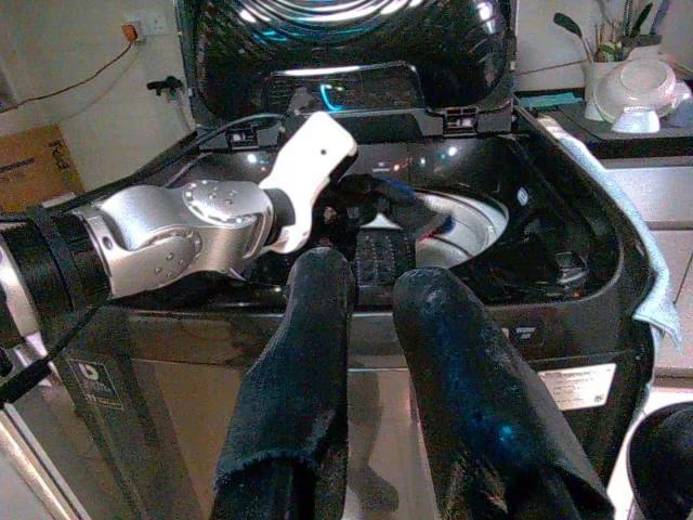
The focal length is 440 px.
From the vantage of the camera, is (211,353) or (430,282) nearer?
(430,282)

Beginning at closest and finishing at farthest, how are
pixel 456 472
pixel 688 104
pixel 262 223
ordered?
pixel 456 472 → pixel 262 223 → pixel 688 104

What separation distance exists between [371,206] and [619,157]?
0.609 metres

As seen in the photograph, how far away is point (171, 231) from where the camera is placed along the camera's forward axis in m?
0.260

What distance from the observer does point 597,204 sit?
394mm

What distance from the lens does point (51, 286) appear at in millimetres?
230

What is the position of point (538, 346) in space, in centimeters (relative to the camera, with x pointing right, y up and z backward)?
(14.5, -7.0, -32.9)

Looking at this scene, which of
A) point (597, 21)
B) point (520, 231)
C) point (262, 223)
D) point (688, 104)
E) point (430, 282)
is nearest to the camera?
point (430, 282)

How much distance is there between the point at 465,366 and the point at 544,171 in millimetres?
498

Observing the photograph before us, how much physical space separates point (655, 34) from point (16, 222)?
1531mm

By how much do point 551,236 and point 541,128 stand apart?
0.732 feet

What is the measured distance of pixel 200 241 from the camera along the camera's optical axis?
0.917ft

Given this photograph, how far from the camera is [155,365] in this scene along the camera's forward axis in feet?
1.325

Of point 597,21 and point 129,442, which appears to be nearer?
point 129,442

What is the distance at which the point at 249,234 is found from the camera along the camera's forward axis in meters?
0.304

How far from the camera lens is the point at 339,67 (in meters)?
0.618

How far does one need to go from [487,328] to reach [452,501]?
27 millimetres

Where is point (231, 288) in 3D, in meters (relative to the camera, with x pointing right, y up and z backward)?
(-0.103, -0.032, -0.393)

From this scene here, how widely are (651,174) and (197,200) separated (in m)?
0.794

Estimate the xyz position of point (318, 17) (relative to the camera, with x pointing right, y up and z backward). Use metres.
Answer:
(-0.036, 0.321, -0.597)

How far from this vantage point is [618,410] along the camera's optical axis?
1.175ft

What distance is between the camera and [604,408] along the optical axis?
35.5cm

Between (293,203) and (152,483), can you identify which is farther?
(152,483)
